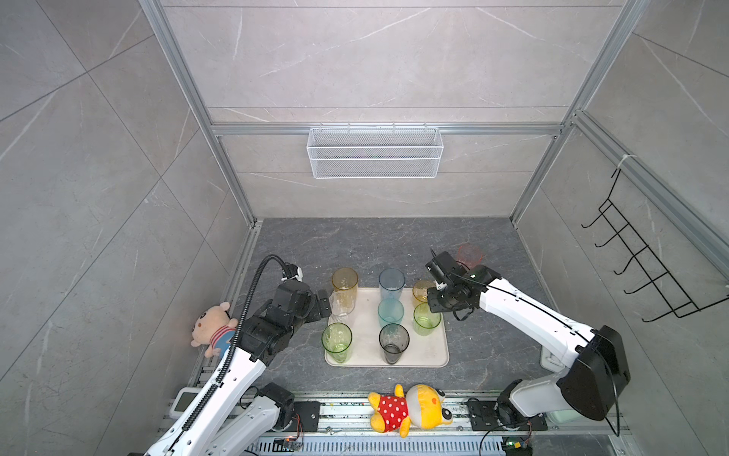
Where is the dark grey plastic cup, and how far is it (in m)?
(394, 339), 0.719 m
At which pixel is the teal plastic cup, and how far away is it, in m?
(390, 310), 0.917 m
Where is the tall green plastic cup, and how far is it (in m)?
(336, 342), 0.851 m
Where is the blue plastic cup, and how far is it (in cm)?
(392, 279), 90.3 cm
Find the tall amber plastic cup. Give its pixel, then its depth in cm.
(344, 290), 86.0 cm
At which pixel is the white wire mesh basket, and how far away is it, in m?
(344, 157), 0.900 m
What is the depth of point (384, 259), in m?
1.098
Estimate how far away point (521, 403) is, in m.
0.619
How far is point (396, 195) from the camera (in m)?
1.181
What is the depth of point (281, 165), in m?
1.063
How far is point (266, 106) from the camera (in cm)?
89.6
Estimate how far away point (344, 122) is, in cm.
93.1
